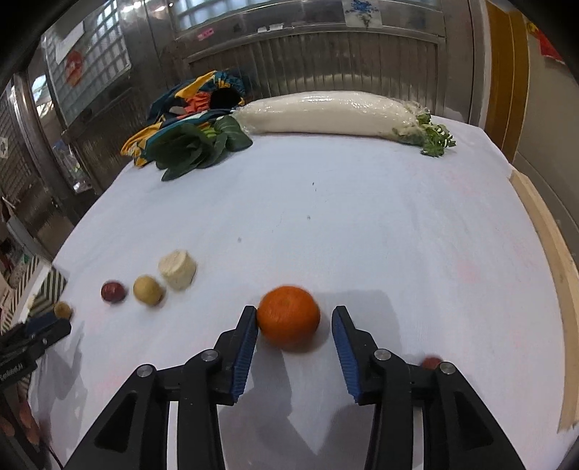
How far off is the spot at (266,72) from whoever took this picture? -> 0.396 metres
How far off is the spot at (317,251) from whoever took this picture? -> 0.164 metres
How far off is the spot at (156,221) from whoever took this picture? -> 0.229 metres
